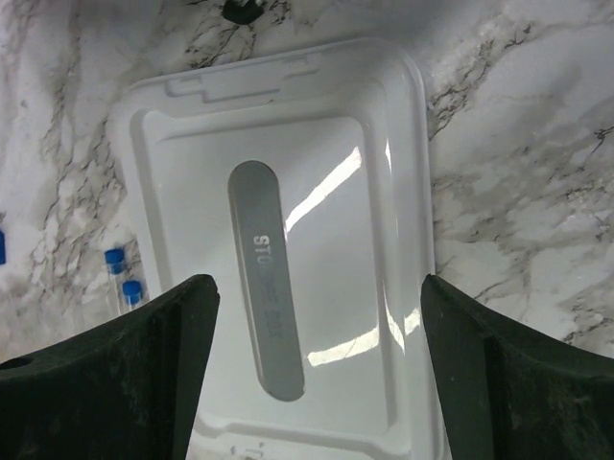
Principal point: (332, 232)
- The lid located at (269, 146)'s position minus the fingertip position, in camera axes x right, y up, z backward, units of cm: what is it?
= (-3.4, 7.3, -11.0)
